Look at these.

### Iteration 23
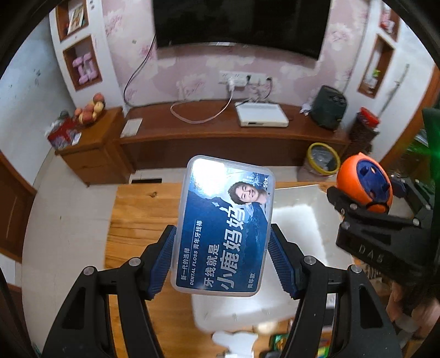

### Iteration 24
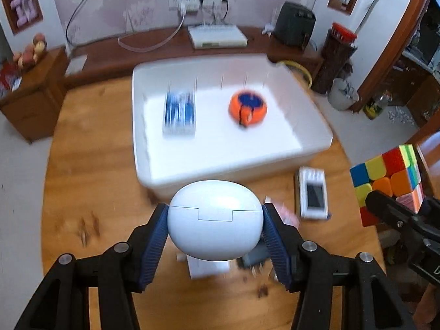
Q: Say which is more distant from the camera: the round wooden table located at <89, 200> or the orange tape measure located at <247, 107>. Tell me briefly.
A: The orange tape measure, it's more distant.
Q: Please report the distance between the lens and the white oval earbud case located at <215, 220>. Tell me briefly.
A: The depth is 9.4 cm.
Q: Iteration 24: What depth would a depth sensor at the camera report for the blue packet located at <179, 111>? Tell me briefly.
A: I'd estimate 35.2 cm.
